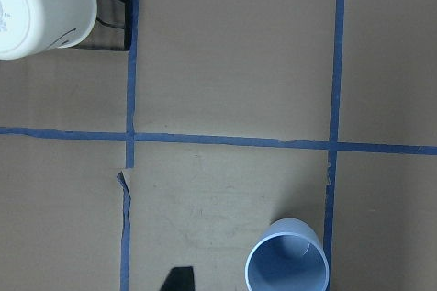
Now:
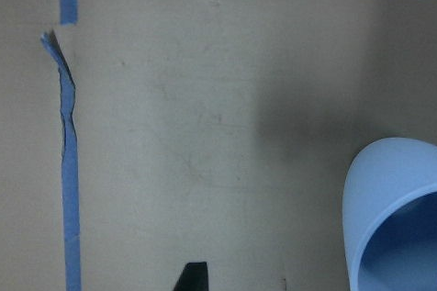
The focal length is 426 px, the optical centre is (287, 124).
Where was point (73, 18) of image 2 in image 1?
[132, 165]
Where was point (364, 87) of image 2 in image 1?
[273, 193]
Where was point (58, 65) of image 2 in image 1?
[123, 188]
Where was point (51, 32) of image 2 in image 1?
[121, 172]
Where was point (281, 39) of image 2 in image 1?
[230, 171]
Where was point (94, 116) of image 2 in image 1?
[139, 212]
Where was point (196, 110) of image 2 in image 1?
[189, 207]
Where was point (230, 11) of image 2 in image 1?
[206, 159]
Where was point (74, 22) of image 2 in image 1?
[132, 167]
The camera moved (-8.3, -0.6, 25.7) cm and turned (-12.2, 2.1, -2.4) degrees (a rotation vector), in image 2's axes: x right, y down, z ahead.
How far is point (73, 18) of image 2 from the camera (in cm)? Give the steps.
In image 1: (132, 165)
Lens distortion: small
With the camera's turn undone = (132, 165) rotated by (12.2, -2.1, 2.4) degrees = (114, 67)
Parallax in y = 67 − 18 = 49 px
Pixels from centre = 67 − 124 = -57 px
Depth = (focal length × move down − pixels from centre × move ahead) ÷ parallax = (426 × (-0.6) − (-57) × 25.7) ÷ 49 = (-255.6 − (-1464.9)) ÷ 49 = 1209.3 ÷ 49 = 24.7 cm
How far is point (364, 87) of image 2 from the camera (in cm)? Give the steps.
In image 1: (273, 193)
Lens distortion: small
With the camera's turn undone = (273, 193) rotated by (12.2, -2.1, 2.4) degrees = (257, 101)
Parallax in x = 257 − 364 = -107 px
Pixels from centre = 257 − 287 = -30 px
Depth = (focal length × move right − pixels from centre × move ahead) ÷ parallax = (426 × (-8.3) − (-30) × 25.7) ÷ (-107) = (-3535.8 − (-771)) ÷ (-107) = -2764.8 ÷ (-107) = 25.8 cm
